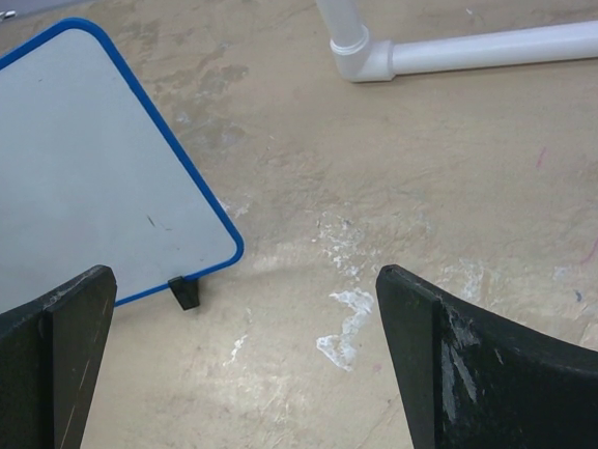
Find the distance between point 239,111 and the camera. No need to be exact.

approx. 18 inches

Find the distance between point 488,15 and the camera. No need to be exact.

approx. 16 inches

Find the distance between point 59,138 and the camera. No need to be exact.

approx. 11 inches

